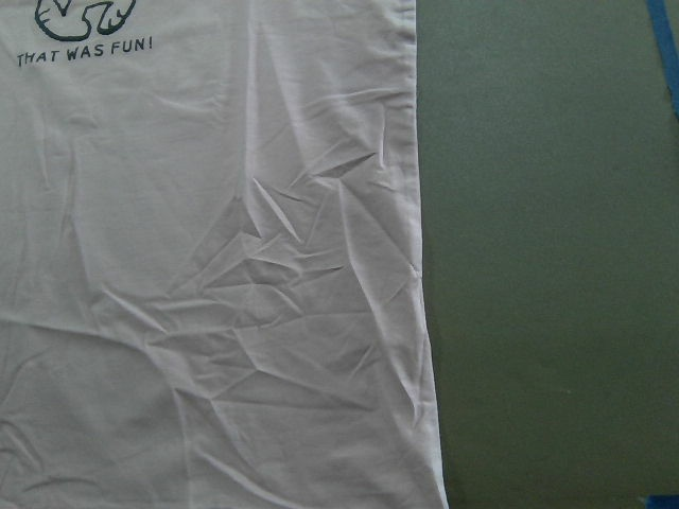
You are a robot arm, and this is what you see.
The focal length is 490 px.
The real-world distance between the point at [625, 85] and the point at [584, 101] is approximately 1.0 inches.
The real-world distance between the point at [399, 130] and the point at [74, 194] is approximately 8.6 inches.
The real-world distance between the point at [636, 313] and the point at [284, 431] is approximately 7.8 inches.
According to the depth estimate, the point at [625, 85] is 11.4 inches from the camera.
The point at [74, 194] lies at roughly 13.0 inches from the camera.
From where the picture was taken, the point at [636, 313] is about 10.2 inches away.
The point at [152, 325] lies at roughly 11.8 inches from the camera.
